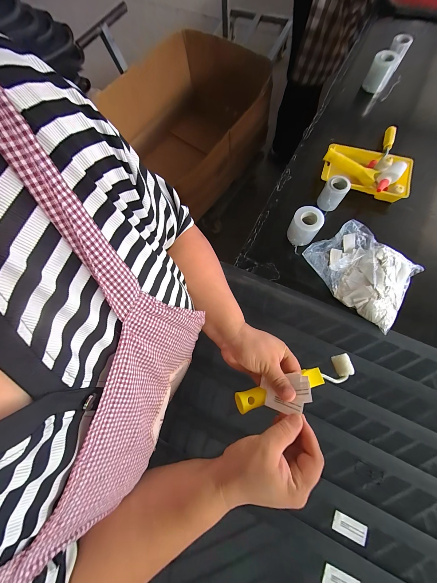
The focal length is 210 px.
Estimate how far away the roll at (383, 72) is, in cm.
61.9
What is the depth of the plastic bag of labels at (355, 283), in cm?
46.7
